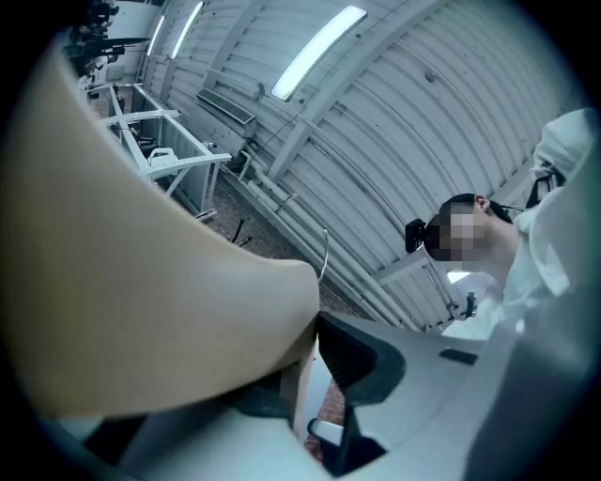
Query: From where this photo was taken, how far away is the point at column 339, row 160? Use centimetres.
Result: Its depth is about 136.3 cm.
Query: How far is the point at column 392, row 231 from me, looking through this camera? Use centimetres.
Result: 148.5 cm, roughly.
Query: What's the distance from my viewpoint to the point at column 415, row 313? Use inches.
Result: I'd estimate 71.7 in.
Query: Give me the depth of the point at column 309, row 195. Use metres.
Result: That's 1.719 m.
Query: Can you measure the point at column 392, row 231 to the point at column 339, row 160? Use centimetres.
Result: Around 101.0 cm.
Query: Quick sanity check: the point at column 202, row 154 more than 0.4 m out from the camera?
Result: Yes
